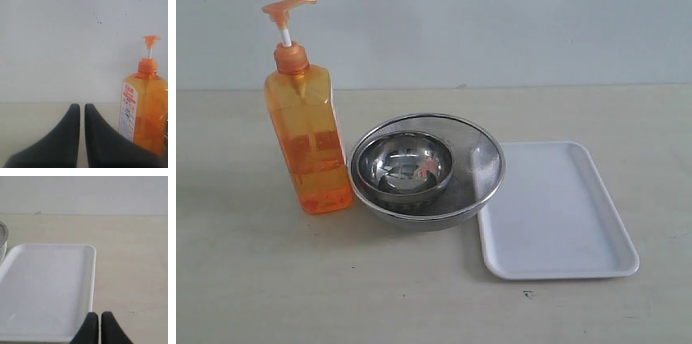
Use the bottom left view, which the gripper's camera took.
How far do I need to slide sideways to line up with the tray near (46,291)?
95 mm left
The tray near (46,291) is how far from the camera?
377 mm
